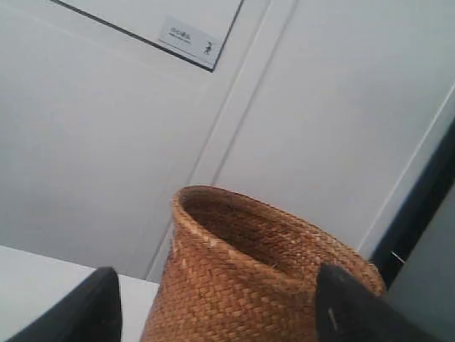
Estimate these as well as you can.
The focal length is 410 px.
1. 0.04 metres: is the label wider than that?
Yes
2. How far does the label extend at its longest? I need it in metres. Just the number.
0.130
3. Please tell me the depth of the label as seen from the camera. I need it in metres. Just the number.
0.882
